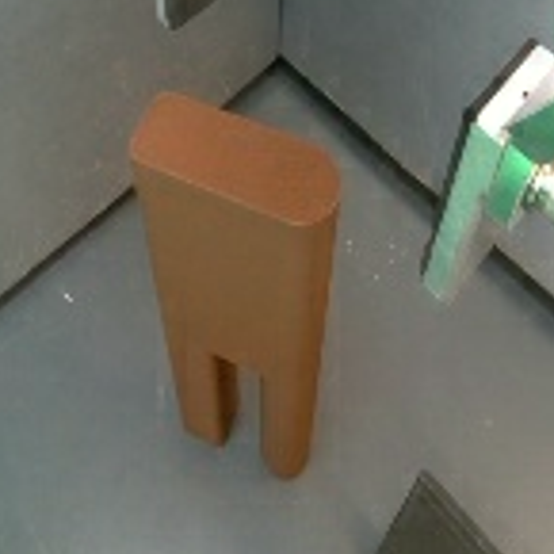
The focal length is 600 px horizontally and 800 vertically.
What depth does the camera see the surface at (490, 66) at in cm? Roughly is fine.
34cm.
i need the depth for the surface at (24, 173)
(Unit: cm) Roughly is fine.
32cm.
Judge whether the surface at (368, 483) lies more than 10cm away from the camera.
Yep.
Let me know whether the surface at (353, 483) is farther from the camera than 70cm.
Nope.
